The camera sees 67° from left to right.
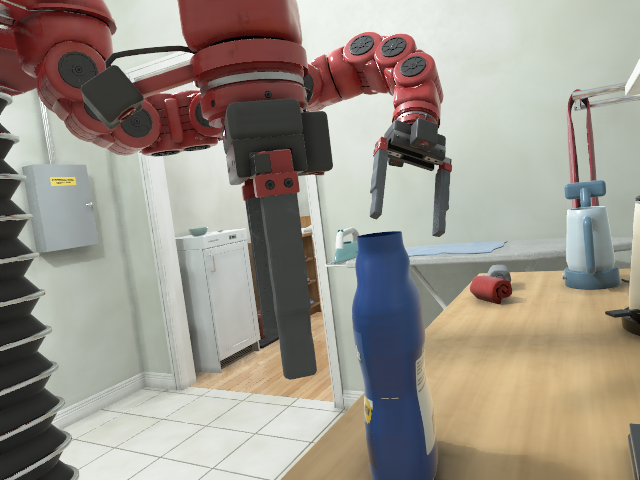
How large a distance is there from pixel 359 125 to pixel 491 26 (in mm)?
723

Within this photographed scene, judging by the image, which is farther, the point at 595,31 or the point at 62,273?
the point at 62,273

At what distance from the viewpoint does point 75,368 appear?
9.769ft

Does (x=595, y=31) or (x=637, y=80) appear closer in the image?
(x=637, y=80)

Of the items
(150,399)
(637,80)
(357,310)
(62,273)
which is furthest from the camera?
(150,399)

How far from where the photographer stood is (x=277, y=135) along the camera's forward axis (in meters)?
0.260

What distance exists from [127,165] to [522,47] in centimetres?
246.8

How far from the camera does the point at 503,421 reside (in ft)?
1.821

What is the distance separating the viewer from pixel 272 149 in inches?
10.20

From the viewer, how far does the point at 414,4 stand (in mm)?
2213

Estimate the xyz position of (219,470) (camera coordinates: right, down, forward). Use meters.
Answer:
(-0.455, 1.042, 2.192)

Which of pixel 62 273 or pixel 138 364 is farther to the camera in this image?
pixel 138 364

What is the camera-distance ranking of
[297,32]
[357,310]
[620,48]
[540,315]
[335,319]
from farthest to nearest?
[335,319] > [620,48] > [540,315] > [357,310] > [297,32]

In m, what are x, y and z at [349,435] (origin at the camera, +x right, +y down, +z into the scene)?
(0.035, 0.229, 0.567)

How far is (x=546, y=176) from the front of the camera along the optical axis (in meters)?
2.050

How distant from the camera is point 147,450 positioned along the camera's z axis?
97.14 inches

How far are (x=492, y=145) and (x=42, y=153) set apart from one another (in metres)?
2.530

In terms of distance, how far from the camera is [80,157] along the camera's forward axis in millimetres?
3104

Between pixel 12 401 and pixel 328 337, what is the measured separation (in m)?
1.932

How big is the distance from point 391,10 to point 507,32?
0.544 metres

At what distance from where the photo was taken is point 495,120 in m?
2.115

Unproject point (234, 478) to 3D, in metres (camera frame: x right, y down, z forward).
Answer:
(-0.373, 1.039, 2.111)

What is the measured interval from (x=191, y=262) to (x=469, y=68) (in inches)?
89.77
